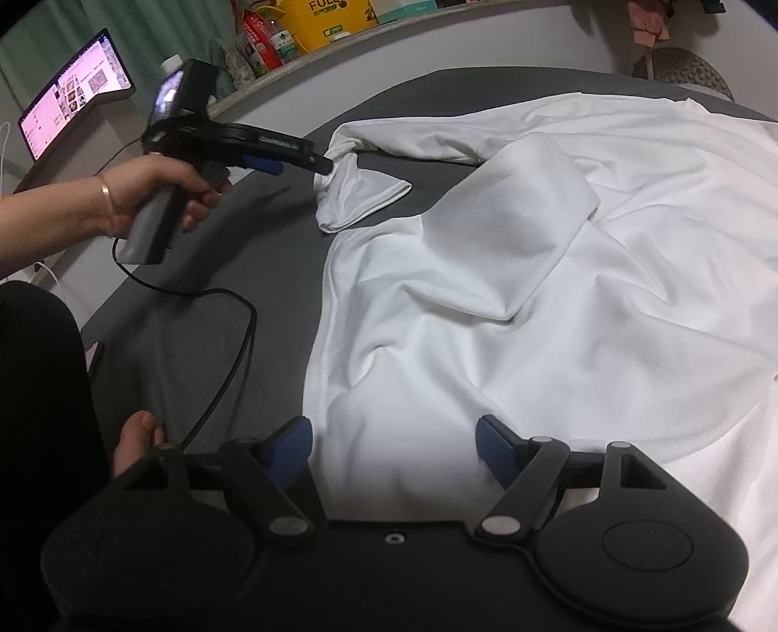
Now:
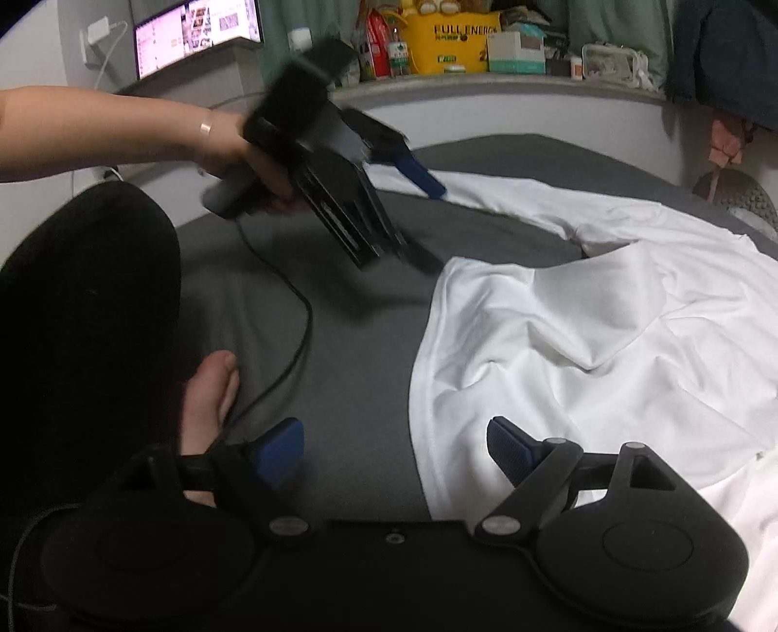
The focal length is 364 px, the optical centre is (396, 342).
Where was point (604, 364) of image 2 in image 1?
[523, 307]
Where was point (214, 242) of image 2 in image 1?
[142, 297]
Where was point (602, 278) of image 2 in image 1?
[488, 198]
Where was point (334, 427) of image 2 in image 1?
hidden
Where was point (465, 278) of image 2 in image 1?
[345, 253]
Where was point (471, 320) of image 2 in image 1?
[352, 302]
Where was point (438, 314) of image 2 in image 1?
[329, 305]
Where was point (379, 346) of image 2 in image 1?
[271, 362]
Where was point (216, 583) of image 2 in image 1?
on the gripper
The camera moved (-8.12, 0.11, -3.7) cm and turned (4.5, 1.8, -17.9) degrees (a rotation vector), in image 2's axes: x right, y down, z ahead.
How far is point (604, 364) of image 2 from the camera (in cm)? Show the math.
Same point in image 1: (523, 307)
Lens distortion: too large to triangulate
Estimated depth ≈ 22.3 cm
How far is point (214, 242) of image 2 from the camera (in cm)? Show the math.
Same point in image 1: (142, 297)
Lens distortion: too large to triangulate
Estimated depth ≈ 44.3 cm
